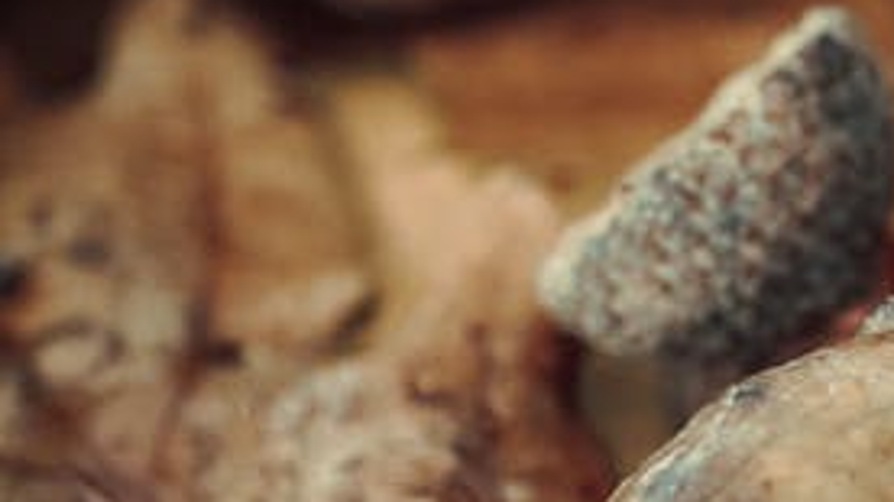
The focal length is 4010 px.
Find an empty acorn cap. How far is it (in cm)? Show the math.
Pixel: (743, 212)
Edge pixels: (600, 351), (885, 79)
Size in the image = √((885 − 600)² + (351 − 79)²) = 394 px
Real size ≈ 1.6 cm
Depth = focal length × real size / size in the image = 4010 × 1.6 / 394 = 16.3 cm
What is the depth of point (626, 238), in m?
0.162
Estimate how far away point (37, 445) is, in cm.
16.5
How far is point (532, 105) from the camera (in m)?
0.186
